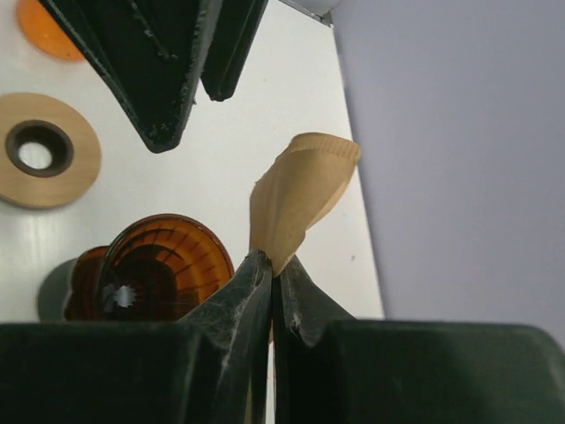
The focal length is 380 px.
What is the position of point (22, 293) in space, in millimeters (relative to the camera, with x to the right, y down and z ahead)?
(-254, 80, 366)

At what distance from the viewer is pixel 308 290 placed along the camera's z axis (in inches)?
3.96

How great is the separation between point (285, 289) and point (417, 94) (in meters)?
0.74

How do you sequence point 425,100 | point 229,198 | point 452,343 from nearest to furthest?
point 452,343
point 229,198
point 425,100

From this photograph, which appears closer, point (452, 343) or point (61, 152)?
point (452, 343)

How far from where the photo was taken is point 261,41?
0.69 meters

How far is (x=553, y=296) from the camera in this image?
580 mm

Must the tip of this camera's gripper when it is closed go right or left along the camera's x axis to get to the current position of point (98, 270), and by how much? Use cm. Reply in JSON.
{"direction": "left", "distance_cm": 10.6}

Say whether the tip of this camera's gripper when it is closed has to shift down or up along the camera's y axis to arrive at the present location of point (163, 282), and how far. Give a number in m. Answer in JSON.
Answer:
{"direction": "down", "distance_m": 0.040}

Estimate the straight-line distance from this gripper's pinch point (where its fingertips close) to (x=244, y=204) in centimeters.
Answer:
44.1

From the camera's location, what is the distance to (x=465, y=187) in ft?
2.21

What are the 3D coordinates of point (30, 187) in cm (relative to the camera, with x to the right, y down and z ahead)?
(-24.8, -2.4, 36.8)

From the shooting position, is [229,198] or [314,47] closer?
[229,198]

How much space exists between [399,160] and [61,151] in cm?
59.7

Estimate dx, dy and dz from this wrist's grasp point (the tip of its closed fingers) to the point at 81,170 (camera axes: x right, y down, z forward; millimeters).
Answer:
(-212, -63, 255)

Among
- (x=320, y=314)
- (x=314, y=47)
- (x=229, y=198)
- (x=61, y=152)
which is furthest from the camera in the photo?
(x=314, y=47)

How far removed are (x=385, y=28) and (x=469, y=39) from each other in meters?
0.18

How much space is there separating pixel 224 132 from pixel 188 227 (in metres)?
0.34

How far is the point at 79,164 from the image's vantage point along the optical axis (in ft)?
1.33

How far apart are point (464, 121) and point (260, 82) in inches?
14.49

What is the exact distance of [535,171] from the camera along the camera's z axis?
59.8cm

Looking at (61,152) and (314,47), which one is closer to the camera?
(61,152)

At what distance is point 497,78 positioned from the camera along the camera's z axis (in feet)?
2.09

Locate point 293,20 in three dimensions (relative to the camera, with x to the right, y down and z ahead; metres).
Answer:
(0.023, -0.392, 0.776)

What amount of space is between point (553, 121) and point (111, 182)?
64.1 centimetres

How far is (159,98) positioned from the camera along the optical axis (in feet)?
0.44

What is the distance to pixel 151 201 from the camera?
1.573 ft
